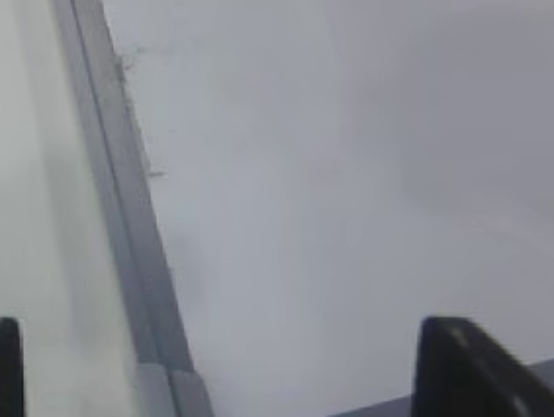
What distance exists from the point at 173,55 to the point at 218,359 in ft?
0.392

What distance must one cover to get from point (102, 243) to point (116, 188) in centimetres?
2.1

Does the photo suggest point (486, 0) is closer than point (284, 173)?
No

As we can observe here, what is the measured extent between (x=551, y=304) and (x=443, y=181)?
0.055m

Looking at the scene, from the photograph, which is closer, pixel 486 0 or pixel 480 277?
pixel 480 277

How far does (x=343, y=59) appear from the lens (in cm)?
37.1

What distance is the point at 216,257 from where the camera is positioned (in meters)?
0.330

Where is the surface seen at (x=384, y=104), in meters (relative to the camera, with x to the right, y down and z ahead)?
(0.040, -0.039, 0.364)

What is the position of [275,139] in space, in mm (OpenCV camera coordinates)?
(-1, -25, 352)

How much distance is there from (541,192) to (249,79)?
11.3 cm

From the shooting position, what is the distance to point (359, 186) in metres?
0.348

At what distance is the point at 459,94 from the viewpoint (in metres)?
0.369

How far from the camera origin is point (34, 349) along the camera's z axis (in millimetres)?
312

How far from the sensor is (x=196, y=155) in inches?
13.63

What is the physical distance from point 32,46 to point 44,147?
4.6 centimetres

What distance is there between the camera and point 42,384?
308mm

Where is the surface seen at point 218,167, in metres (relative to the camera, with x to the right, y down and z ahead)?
(-0.021, -0.015, 0.345)

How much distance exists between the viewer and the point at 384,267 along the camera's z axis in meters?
0.335

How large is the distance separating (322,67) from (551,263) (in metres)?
0.108

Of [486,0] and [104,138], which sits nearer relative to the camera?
[104,138]

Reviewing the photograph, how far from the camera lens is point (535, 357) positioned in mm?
327
